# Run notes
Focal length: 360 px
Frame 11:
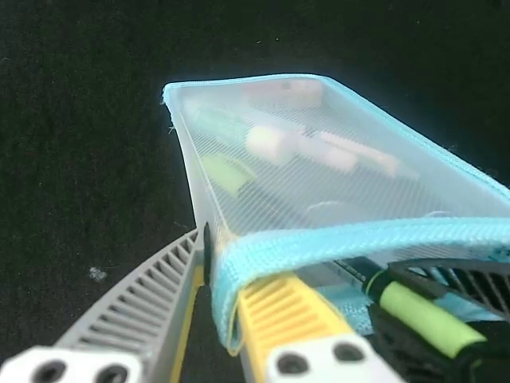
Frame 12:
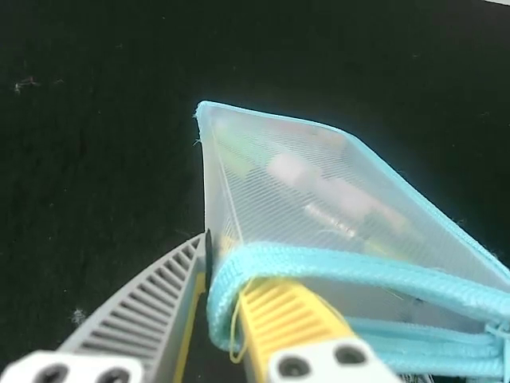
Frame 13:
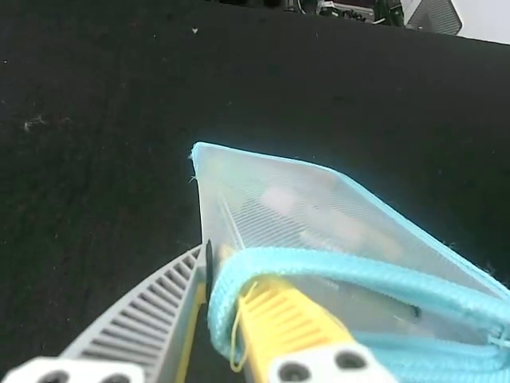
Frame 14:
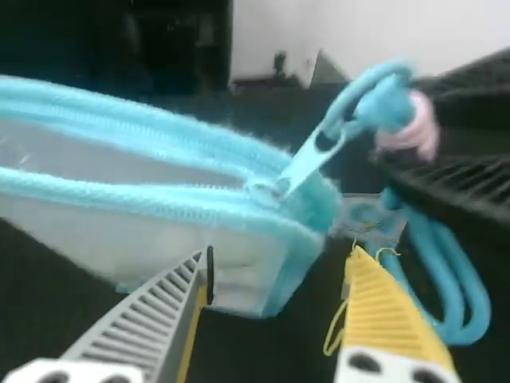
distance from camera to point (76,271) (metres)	0.314
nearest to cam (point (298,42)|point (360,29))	point (360,29)
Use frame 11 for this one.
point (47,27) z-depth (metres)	0.328
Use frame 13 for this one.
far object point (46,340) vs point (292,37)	point (292,37)
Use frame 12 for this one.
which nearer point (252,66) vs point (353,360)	point (353,360)
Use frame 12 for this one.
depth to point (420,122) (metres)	0.341
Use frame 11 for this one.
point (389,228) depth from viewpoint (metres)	0.115
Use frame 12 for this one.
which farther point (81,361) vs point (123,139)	point (123,139)
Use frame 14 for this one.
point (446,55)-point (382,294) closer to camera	point (382,294)
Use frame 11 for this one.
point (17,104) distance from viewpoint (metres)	0.308
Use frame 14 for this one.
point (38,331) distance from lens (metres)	0.279
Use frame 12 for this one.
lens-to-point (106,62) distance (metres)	0.324
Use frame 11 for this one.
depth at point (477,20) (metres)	0.326
